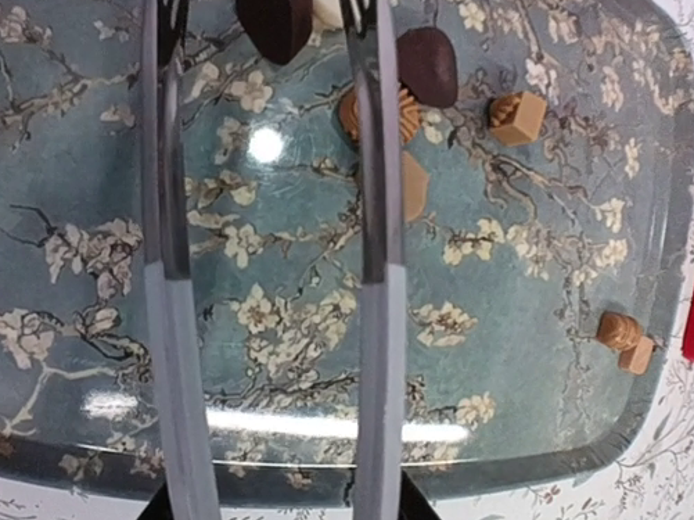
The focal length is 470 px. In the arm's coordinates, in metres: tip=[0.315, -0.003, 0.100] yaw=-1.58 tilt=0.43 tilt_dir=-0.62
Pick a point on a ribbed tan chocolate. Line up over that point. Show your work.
Ribbed tan chocolate: pixel (618, 333)
Going straight down, the gripper lands at: (229, 355)
Error right in the image ≈ 0.215 m
Error up in the image ≈ -0.012 m (as if seen from straight overhead; perspective puts the point's pixel above the landing spot)
Image right, in the arm's axes = (cos(yaw), sin(yaw)) = (cos(-1.58), sin(-1.58)) = (-0.009, -1.000)
Image up, in the arm's axes = (-sin(yaw), cos(yaw)) = (1.000, -0.009)
Move = error right · image right + error up · image up = 0.215 · (-0.009, -1.000) + (-0.012) · (1.000, -0.009) = (-0.014, -0.215) m
Goal = tip + move = (0.315, -0.003) + (-0.014, -0.215) = (0.301, -0.218) m
Distance to move = √((-0.014)² + (-0.215)²) = 0.215 m
Lined up already (within 0.02 m)? 0.215 ≥ 0.02, so no
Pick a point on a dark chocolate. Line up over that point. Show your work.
Dark chocolate: pixel (273, 4)
Going straight down, the gripper lands at: (229, 355)
Error right in the image ≈ 0.013 m
Error up in the image ≈ 0.128 m
Image right, in the arm's axes = (cos(yaw), sin(yaw)) = (cos(-1.58), sin(-1.58)) = (-0.009, -1.000)
Image up, in the arm's axes = (-sin(yaw), cos(yaw)) = (1.000, -0.009)
Move = error right · image right + error up · image up = 0.013 · (-0.009, -1.000) + 0.128 · (1.000, -0.009) = (0.128, -0.014) m
Goal = tip + move = (0.315, -0.003) + (0.128, -0.014) = (0.443, -0.017) m
Distance to move = √(0.128² + (-0.014)²) = 0.129 m
Lined up already (within 0.02 m)? 0.129 ≥ 0.02, so no
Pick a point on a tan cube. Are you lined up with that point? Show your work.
Tan cube: pixel (517, 113)
Going straight down, the gripper lands at: (229, 355)
Error right in the image ≈ 0.118 m
Error up in the image ≈ 0.098 m
Image right, in the arm's axes = (cos(yaw), sin(yaw)) = (cos(-1.58), sin(-1.58)) = (-0.009, -1.000)
Image up, in the arm's axes = (-sin(yaw), cos(yaw)) = (1.000, -0.009)
Move = error right · image right + error up · image up = 0.118 · (-0.009, -1.000) + 0.098 · (1.000, -0.009) = (0.097, -0.119) m
Goal = tip + move = (0.315, -0.003) + (0.097, -0.119) = (0.412, -0.122) m
Distance to move = √(0.097² + (-0.119)²) = 0.154 m
Lined up (within 0.02 m)? 0.154 ≥ 0.02, so no
